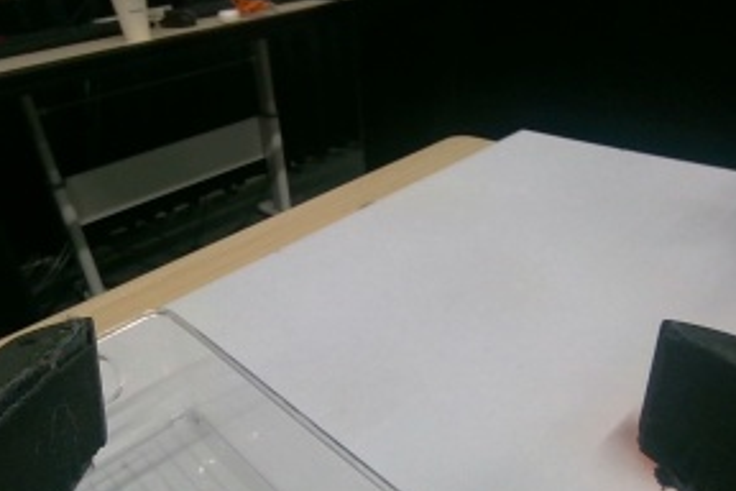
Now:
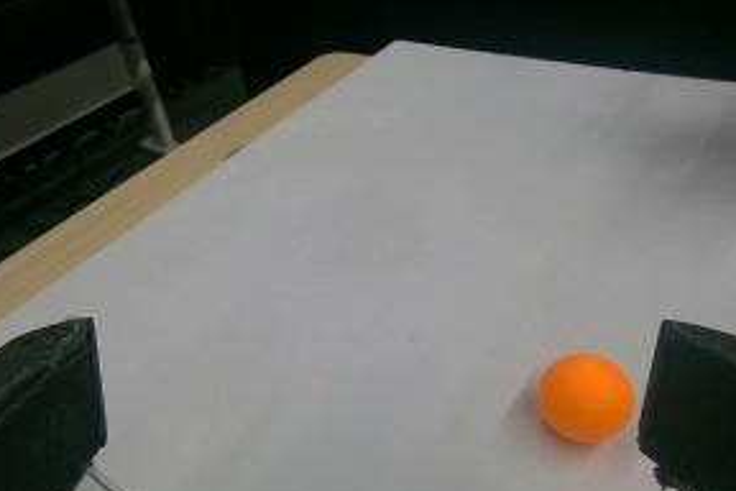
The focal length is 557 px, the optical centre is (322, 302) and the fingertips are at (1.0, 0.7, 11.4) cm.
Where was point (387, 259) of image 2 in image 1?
[501, 302]
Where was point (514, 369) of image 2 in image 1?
[618, 401]
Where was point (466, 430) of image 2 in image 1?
[567, 443]
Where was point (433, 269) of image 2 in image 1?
[544, 314]
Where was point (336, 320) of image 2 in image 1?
[451, 344]
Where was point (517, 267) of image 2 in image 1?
[625, 321]
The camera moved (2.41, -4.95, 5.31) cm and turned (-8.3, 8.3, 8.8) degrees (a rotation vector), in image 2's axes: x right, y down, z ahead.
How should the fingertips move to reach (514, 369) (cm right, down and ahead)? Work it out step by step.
In image 1: (618, 401)
Lens distortion: small
With the camera's turn undone = (618, 401) rotated by (8.3, -8.3, -8.8) degrees = (524, 279)
Parallax in y = 279 - 369 = -90 px
Pixels from centre = 279 - 302 = -23 px
Depth = (focal length * move down - pixels from centre * move ahead) / parallax = (557 * (-4.95) - (-23) * 5.31) / (-90) = (-2757.15 - (-122.13)) / (-90) = -2635.02 / (-90) = 29.3 cm
Right of the camera = (x - centre x) * depth / focal length = (514 - 322) * 29.3 / 557 = 10.1 cm
Down from the camera = (y - centre y) * depth / focal length = (369 - 302) * 29.3 / 557 = 3.5 cm
Offset = (right, down, depth) - fingertips = (10.1, 3.5, 29.3) - (1.0, 0.7, 11.4) = (9.1, 2.8, 17.9) cm
Between the fingers? no
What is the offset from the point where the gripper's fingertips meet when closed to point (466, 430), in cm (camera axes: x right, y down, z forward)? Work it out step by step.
In image 1: (567, 443)
Lens distortion: small
With the camera's turn undone = (567, 443) rotated by (8.3, -8.3, -8.8) degrees = (483, 325)
Parallax in y = 325 - 430 = -105 px
Pixels from centre = 325 - 302 = 23 px
Depth = (focal length * move down - pixels from centre * move ahead) / parallax = (557 * (-4.95) - 23 * 5.31) / (-105) = (-2757.15 - 122.13) / (-105) = -2879.28 / (-105) = 27.4 cm
Right of the camera = (x - centre x) * depth / focal length = (466 - 322) * 27.4 / 557 = 7.1 cm
Down from the camera = (y - centre y) * depth / focal length = (430 - 302) * 27.4 / 557 = 6.3 cm
Offset = (right, down, depth) - fingertips = (7.1, 6.3, 27.4) - (1.0, 0.7, 11.4) = (6.1, 5.6, 16.0) cm
Between the fingers? no
